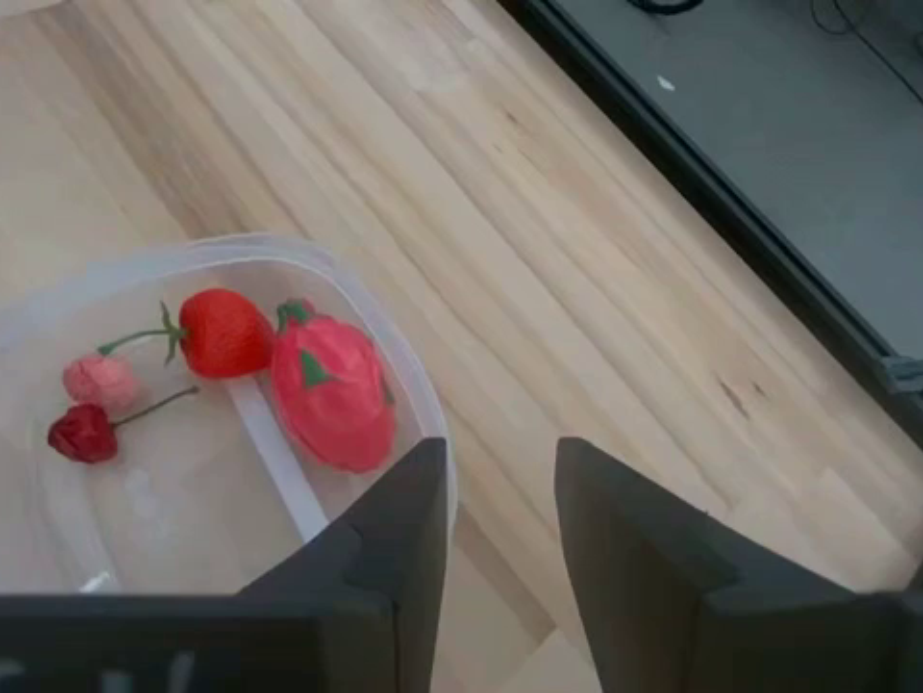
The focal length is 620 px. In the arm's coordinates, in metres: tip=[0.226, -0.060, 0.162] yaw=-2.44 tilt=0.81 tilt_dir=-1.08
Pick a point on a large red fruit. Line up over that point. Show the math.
Large red fruit: pixel (329, 385)
Where the gripper would land: (384, 563)
Offset right in the picture ≈ -0.031 m
Offset up in the picture ≈ 0.061 m
Picture right, in the arm's axes = (cos(yaw), sin(yaw)) = (cos(-2.44), sin(-2.44)) = (-0.764, -0.645)
Picture up, in the arm's axes = (-sin(yaw), cos(yaw)) = (0.645, -0.764)
Move = offset right * picture right + offset up * picture up = -0.031 * (-0.764, -0.645) + 0.061 * (0.645, -0.764) = (0.063, -0.027) m
Target = tip + move = (0.226, -0.060) + (0.063, -0.027) = (0.289, -0.087) m
Distance to move = sqrt(0.063^2 + (-0.027)^2) = 0.069 m
Lined up before the move (within 0.02 m)? 0.069 >= 0.02, so no
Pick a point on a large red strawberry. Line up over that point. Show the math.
Large red strawberry: pixel (222, 330)
Where the gripper would land: (384, 563)
Offset right in the picture ≈ -0.077 m
Offset up in the picture ≈ 0.086 m
Picture right, in the arm's axes = (cos(yaw), sin(yaw)) = (cos(-2.44), sin(-2.44)) = (-0.764, -0.645)
Picture up, in the arm's axes = (-sin(yaw), cos(yaw)) = (0.645, -0.764)
Move = offset right * picture right + offset up * picture up = -0.077 * (-0.764, -0.645) + 0.086 * (0.645, -0.764) = (0.114, -0.016) m
Target = tip + move = (0.226, -0.060) + (0.114, -0.016) = (0.340, -0.076) m
Distance to move = sqrt(0.114^2 + (-0.016)^2) = 0.115 m
Lined up before the move (within 0.02 m)? 0.115 >= 0.02, so no
